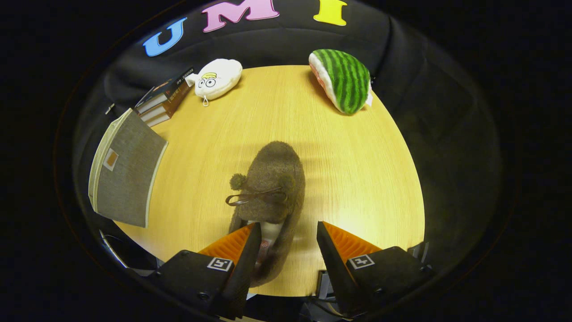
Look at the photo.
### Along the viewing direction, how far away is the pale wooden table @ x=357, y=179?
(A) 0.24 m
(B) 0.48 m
(A)

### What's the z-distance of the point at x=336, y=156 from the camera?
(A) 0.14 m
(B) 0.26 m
(B)

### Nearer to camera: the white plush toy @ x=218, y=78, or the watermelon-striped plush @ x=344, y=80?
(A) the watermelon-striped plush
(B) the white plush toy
(A)

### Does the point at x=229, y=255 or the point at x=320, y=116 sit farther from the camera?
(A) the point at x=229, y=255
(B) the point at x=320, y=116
(B)

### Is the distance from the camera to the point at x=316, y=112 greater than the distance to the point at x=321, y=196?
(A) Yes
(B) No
(A)

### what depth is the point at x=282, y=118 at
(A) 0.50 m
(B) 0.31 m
(B)

